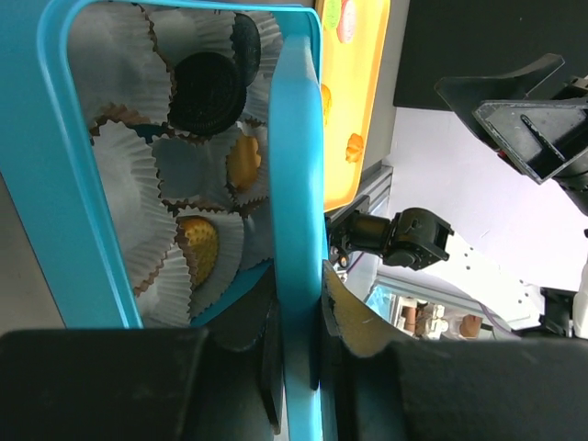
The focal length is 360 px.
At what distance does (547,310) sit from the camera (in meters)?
0.54

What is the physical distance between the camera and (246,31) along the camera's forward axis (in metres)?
0.22

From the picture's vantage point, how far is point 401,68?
0.69 meters

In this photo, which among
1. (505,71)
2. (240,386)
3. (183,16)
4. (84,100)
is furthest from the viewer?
(505,71)

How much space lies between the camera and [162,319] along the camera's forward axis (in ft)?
0.68

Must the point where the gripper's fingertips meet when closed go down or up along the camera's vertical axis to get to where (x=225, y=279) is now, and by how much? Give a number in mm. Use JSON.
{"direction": "down", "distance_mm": 24}

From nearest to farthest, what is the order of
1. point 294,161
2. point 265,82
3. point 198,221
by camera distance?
point 294,161
point 198,221
point 265,82

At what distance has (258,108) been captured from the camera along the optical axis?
0.844ft

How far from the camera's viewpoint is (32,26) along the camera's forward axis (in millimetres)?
99

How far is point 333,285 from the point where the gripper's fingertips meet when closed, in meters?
0.04

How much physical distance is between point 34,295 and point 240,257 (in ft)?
0.44

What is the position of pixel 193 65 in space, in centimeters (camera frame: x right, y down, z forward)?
(-5.8, -8.5, 19.5)

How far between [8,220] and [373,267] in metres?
0.81

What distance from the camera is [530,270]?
0.78 meters

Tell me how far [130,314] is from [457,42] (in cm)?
71.5

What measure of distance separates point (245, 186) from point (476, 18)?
60.3 centimetres

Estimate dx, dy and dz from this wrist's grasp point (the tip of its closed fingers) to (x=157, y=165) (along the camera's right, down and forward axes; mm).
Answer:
(-75, -48, 38)

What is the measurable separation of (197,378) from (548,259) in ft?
2.96

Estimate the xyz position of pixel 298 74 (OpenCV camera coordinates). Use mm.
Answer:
(0, -39, 96)

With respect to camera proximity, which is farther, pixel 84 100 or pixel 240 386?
pixel 84 100

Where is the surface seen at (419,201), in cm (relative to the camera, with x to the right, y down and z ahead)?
(28.0, -4.5, 83.3)

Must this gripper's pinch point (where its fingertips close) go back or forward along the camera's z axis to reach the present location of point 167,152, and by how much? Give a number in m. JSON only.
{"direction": "forward", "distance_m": 0.042}

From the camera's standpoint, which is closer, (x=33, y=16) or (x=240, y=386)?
(x=240, y=386)

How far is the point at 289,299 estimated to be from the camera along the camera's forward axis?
0.328 feet

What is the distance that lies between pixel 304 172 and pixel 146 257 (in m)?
0.14

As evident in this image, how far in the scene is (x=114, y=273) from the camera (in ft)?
0.45

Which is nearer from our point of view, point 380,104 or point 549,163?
point 549,163
